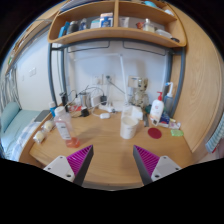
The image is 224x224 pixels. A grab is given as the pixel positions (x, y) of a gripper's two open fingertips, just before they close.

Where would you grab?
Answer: [[119, 125], [138, 128]]

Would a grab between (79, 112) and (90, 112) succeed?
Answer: Yes

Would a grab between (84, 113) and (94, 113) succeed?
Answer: No

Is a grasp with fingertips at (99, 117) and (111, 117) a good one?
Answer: Yes

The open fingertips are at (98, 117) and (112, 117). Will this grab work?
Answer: Yes

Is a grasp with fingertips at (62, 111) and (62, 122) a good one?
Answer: Yes

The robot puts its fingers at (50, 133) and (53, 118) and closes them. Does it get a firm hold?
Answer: No

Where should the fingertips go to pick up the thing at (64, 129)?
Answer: [[54, 115], [71, 114]]

